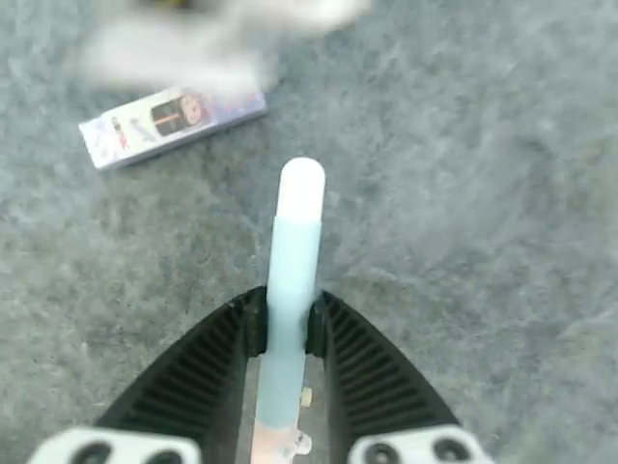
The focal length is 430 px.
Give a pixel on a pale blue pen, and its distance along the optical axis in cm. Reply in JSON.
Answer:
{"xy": [292, 242], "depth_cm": 12.5}

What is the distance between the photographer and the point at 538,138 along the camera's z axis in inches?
6.64

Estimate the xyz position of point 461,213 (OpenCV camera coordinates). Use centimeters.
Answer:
(5.6, -0.8, 17.0)

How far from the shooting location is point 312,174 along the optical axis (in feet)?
0.406

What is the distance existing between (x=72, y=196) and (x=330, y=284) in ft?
0.334

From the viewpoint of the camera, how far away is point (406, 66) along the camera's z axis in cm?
16.3

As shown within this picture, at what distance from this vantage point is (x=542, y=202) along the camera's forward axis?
17.1 centimetres

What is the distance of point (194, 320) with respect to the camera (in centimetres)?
16.9

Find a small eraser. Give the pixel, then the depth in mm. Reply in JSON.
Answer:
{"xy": [171, 118], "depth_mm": 158}

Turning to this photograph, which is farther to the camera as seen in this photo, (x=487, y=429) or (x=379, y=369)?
(x=487, y=429)

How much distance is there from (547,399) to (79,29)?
0.230 m

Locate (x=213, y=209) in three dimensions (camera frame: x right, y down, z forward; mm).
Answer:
(-40, -9, 165)

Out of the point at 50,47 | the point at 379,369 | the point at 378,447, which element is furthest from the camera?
the point at 50,47

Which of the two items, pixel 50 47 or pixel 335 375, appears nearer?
pixel 335 375

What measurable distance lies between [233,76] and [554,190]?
13.1 centimetres

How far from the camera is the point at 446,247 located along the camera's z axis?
0.560ft

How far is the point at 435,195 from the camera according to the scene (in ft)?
0.553

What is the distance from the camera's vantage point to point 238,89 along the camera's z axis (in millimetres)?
161
